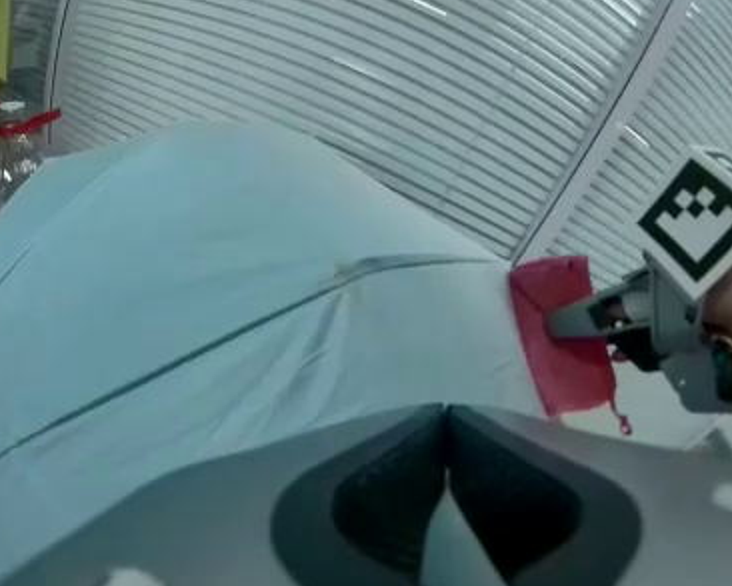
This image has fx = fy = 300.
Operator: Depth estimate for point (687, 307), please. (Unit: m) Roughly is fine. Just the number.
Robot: 0.11
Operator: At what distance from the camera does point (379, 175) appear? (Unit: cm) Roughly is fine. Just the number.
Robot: 46
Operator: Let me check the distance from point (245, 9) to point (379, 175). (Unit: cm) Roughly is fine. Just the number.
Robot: 36
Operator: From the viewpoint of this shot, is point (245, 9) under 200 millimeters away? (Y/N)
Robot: N.
